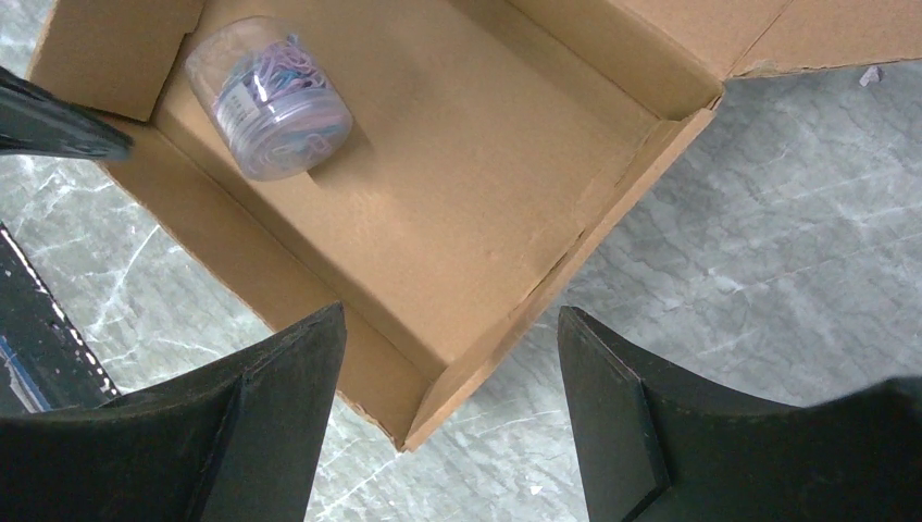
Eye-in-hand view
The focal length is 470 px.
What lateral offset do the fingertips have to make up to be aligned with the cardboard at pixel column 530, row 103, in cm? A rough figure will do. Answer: Right: 3 cm.
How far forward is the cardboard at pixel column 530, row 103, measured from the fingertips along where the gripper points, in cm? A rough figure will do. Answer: Approx. 13 cm.
